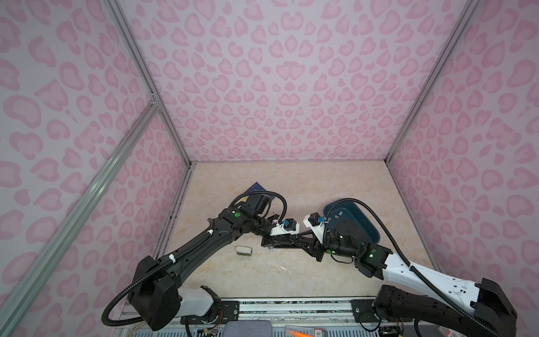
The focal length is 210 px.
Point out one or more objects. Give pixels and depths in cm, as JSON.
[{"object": "aluminium base rail", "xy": [335, 315], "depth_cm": 74.7}, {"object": "aluminium diagonal frame bar", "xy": [147, 114], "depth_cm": 86.8}]
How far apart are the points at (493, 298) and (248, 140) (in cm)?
104.9
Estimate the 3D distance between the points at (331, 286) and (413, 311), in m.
0.291
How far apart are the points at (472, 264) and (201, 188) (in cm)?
119.6
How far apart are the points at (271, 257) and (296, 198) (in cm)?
32.1
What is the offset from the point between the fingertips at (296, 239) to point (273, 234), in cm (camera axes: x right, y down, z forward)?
-7.6, -3.5, -6.9
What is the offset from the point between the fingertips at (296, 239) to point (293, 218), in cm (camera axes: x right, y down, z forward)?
-1.8, -9.2, -10.5
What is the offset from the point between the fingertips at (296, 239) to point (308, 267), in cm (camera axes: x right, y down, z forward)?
5.9, 14.9, 11.8
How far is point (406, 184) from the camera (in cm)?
111.8
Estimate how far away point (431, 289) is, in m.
0.458
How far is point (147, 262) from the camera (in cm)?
42.9
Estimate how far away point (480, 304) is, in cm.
41.3
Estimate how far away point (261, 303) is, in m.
0.778
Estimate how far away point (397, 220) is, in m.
0.985
